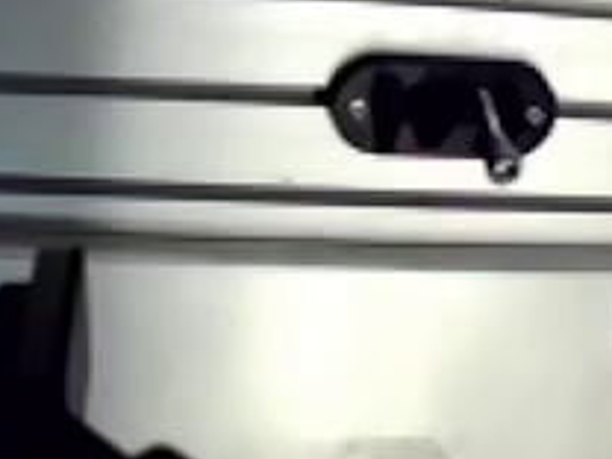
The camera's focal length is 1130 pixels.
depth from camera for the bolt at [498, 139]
18.6 inches

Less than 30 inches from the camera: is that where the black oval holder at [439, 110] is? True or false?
true

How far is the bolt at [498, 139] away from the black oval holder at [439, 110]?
1.3 inches

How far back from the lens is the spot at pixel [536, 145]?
20.1 inches

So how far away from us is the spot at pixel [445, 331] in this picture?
22.2 inches

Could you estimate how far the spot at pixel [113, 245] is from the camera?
20.4 inches

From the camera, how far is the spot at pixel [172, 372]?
21.8 inches

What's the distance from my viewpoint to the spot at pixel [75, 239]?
20.4 inches

